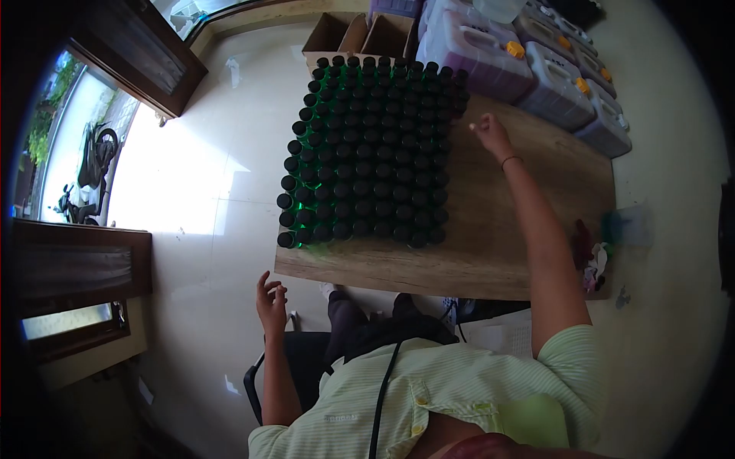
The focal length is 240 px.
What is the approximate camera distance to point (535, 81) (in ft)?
1.520

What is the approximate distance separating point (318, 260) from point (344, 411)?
0.395 meters

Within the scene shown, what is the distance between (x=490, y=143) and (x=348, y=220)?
33.9cm

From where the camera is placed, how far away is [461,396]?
0.183m

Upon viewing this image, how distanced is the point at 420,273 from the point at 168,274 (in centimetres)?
194.3

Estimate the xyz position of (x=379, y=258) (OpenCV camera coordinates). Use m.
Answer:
(0.009, 0.053, 0.559)

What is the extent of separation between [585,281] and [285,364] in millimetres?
926

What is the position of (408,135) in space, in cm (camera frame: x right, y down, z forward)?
(7.0, -21.9, 48.0)

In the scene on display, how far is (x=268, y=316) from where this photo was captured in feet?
1.383

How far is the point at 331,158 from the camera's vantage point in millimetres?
475

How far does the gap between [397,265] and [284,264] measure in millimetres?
274

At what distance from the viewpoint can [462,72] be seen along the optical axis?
48.5cm

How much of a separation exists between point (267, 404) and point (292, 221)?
37.8cm

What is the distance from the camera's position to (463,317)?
39.19 inches

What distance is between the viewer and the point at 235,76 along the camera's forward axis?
186.6 cm

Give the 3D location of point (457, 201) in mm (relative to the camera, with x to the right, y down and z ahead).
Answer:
(205, -88, 568)

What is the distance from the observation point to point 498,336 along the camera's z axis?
0.905 metres

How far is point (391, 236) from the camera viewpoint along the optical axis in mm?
474
